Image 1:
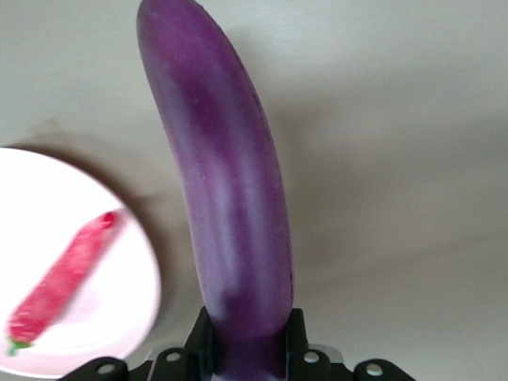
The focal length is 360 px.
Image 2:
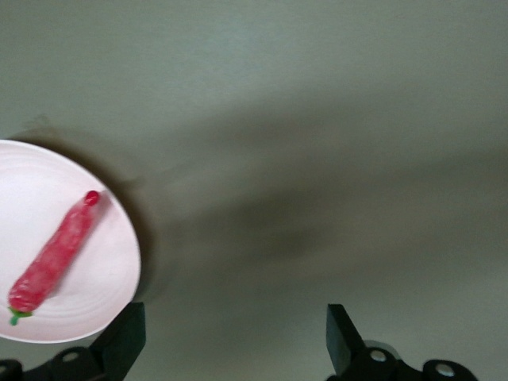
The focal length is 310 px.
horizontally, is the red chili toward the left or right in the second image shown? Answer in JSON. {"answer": "left"}
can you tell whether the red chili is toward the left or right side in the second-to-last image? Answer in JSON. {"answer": "left"}
